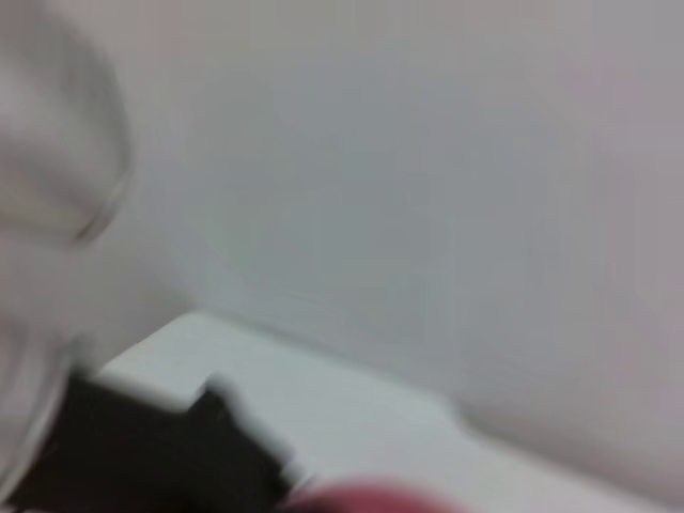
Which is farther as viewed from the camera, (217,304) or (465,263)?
(217,304)

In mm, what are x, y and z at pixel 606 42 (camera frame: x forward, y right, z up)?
(373, 147, 123)

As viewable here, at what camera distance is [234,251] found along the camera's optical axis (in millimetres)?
652

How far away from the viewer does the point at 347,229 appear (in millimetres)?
539

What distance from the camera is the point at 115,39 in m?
0.609

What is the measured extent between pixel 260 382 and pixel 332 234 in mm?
191

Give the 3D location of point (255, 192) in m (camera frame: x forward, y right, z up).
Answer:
(0.591, -0.085, 0.060)

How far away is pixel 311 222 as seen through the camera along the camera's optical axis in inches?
22.12

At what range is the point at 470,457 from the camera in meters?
0.511

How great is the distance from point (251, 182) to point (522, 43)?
0.916 ft

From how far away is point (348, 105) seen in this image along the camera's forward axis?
0.480 meters

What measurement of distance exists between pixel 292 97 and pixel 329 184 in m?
0.074

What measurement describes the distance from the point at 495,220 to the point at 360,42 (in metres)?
0.157

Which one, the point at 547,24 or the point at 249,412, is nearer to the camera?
the point at 547,24

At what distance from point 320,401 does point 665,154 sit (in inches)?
14.32

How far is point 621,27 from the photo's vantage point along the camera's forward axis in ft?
1.202

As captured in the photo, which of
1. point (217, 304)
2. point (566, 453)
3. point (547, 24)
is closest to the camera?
point (547, 24)

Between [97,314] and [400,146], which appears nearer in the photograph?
[400,146]

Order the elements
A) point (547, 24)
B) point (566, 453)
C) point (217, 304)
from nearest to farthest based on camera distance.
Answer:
point (547, 24), point (566, 453), point (217, 304)

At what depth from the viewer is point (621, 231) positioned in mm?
413

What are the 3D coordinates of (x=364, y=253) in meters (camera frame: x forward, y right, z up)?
(0.540, 0.013, 0.004)

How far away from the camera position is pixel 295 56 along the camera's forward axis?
1.609 feet

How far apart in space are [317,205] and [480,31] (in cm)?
20.2
